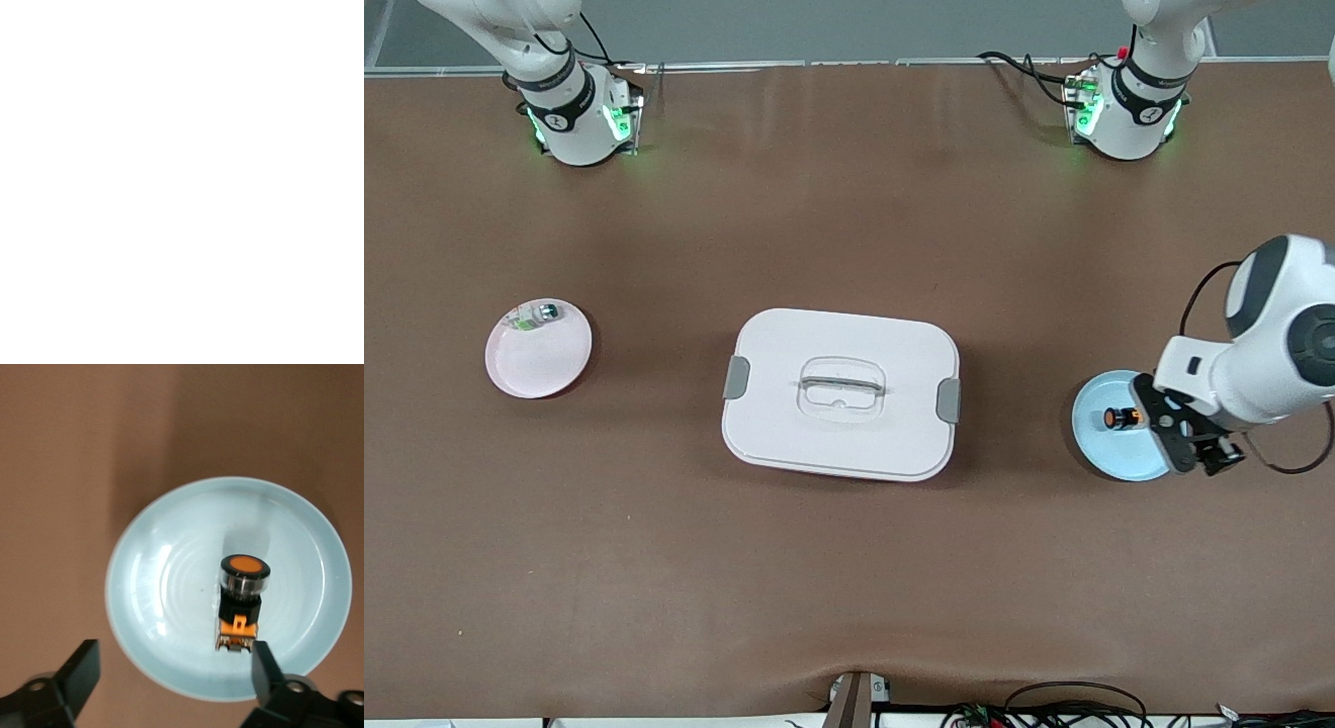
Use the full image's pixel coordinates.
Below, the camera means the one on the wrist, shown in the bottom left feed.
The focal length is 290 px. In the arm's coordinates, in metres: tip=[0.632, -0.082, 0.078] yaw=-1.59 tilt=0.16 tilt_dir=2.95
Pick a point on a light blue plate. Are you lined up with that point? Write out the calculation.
Light blue plate: pixel (177, 591)
Where the gripper would land: (184, 603)
Error right in the picture ≈ -0.005 m
Error up in the picture ≈ 0.010 m
Picture right, in the arm's axes = (cos(yaw), sin(yaw)) = (cos(-1.59), sin(-1.59)) = (-0.019, -1.000)
Picture up, in the arm's axes = (-sin(yaw), cos(yaw)) = (1.000, -0.019)
Move = error right × picture right + error up × picture up = -0.005 × (-0.019, -1.000) + 0.010 × (1.000, -0.019) = (0.010, 0.005) m
Goal = tip + move = (0.632, -0.082) + (0.010, 0.005) = (0.642, -0.077) m
Length of the move = √(0.010² + 0.005²) = 0.011 m
Lined up (within 0.02 m)? 0.011 < 0.02, so yes
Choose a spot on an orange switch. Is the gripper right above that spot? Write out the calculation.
Orange switch: pixel (241, 600)
Where the gripper would land: (184, 603)
Error right in the picture ≈ 0.042 m
Error up in the picture ≈ 0.017 m
Picture right, in the arm's axes = (cos(yaw), sin(yaw)) = (cos(-1.59), sin(-1.59)) = (-0.019, -1.000)
Picture up, in the arm's axes = (-sin(yaw), cos(yaw)) = (1.000, -0.019)
Move = error right × picture right + error up × picture up = 0.042 × (-0.019, -1.000) + 0.017 × (1.000, -0.019) = (0.016, -0.042) m
Goal = tip + move = (0.632, -0.082) + (0.016, -0.042) = (0.648, -0.124) m
Length of the move = √(0.016² + (-0.042)²) = 0.045 m
Lined up (within 0.02 m)? 0.045 ≥ 0.02, so no
